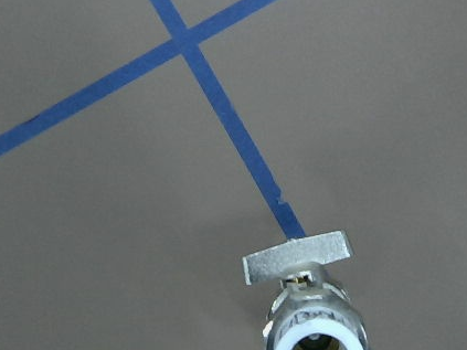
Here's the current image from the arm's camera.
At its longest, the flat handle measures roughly 1.9 inches.
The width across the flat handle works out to 0.5 inches.
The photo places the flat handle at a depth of 9.0 inches.
